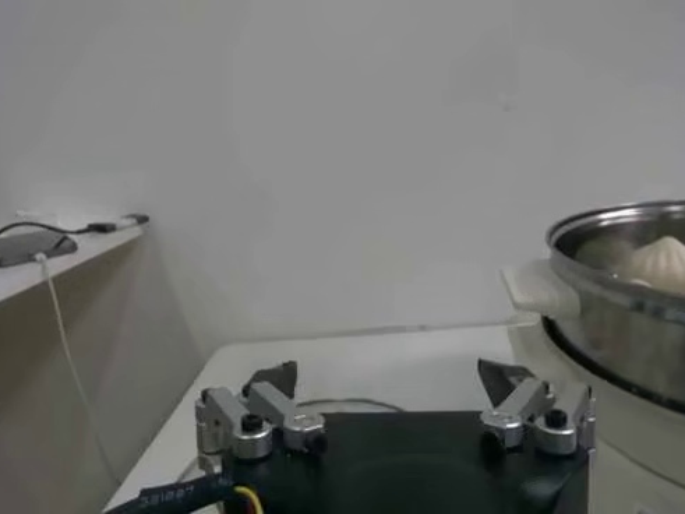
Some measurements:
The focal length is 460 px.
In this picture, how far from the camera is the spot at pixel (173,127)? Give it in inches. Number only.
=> 26.8
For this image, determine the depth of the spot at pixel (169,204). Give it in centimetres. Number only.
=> 71.4
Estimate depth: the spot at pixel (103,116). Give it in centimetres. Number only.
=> 68.7
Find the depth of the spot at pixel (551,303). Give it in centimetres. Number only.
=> 31.8
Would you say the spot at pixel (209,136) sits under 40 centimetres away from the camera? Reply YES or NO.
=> NO
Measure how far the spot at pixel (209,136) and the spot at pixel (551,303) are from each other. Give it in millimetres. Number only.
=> 539
